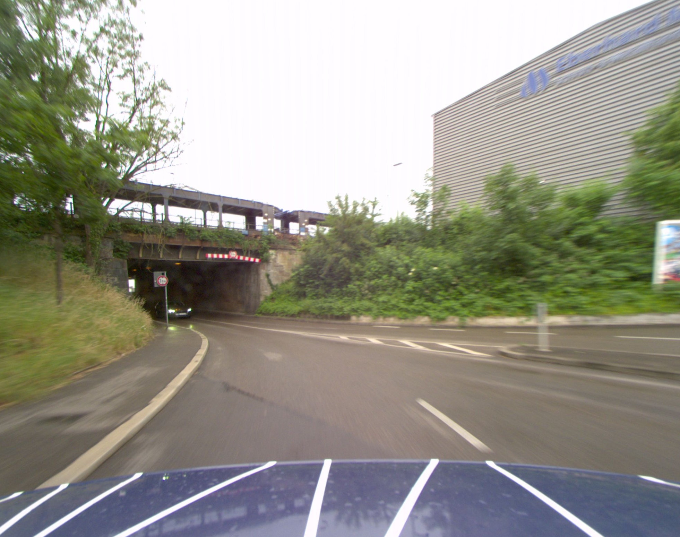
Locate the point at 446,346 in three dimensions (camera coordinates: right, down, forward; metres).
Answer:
(3.32, 2.47, 9.86)

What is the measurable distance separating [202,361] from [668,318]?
16286mm

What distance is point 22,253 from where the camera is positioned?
12769 mm

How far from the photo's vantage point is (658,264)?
45.3 feet

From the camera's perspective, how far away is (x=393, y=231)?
23.4m

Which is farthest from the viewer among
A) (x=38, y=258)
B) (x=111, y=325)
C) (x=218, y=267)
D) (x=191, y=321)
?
(x=218, y=267)

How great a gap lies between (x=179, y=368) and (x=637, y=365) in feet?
31.1

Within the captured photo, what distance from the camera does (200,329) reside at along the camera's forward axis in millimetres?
17494

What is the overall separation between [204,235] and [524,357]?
780 inches

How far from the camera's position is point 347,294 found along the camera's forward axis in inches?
774

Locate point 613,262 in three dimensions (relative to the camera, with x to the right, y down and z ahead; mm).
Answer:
(11959, -183, 14422)

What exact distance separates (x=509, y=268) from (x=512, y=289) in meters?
1.34

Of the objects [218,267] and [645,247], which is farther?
[218,267]

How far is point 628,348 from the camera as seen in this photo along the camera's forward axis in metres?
8.67

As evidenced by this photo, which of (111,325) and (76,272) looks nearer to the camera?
(111,325)

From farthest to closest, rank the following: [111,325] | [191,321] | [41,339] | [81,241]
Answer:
[191,321], [81,241], [111,325], [41,339]

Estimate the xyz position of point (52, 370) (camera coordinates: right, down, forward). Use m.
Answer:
(-4.78, 1.68, 4.91)

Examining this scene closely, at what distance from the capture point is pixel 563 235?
16.9m

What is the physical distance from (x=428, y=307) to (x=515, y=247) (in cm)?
443

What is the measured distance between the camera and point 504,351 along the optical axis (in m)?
8.74

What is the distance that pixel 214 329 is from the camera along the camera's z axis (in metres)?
17.7

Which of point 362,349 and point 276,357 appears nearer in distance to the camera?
point 276,357

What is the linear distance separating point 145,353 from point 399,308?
1163 cm
